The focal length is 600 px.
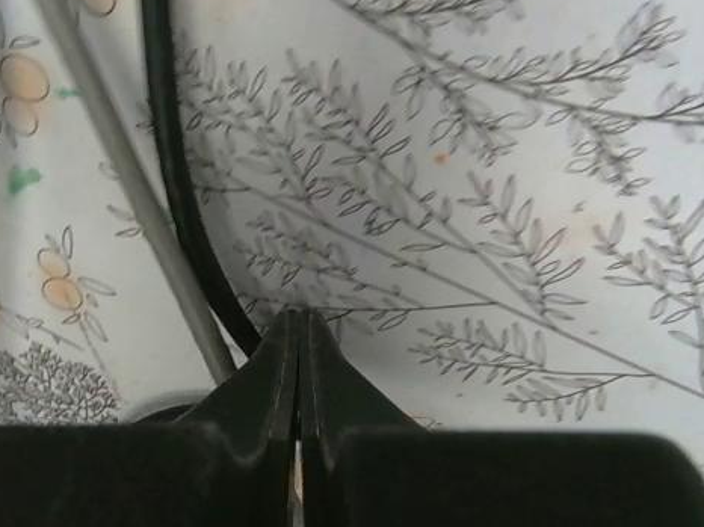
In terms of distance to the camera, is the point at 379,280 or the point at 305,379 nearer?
the point at 305,379

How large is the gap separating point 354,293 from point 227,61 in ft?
0.200

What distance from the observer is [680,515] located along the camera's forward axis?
0.032m

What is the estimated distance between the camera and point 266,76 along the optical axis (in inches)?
4.78

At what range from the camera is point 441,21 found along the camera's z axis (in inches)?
4.36

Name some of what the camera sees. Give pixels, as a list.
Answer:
- grey cable (126, 163)
- black cable (162, 106)

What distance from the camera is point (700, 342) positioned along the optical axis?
0.447ft

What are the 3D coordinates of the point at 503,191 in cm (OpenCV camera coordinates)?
(3.1, -1.5, 12.6)

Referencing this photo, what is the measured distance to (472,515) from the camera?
32 mm

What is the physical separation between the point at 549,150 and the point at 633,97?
0.056 feet

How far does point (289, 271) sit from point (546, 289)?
0.059 meters

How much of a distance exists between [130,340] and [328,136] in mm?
87

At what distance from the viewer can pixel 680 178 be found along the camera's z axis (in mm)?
119

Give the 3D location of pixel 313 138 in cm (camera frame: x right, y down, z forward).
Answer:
(-0.8, -2.7, 12.7)

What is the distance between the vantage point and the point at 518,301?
0.139 meters

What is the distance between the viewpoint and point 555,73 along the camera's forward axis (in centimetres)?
11.3

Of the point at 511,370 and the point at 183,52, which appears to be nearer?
the point at 183,52
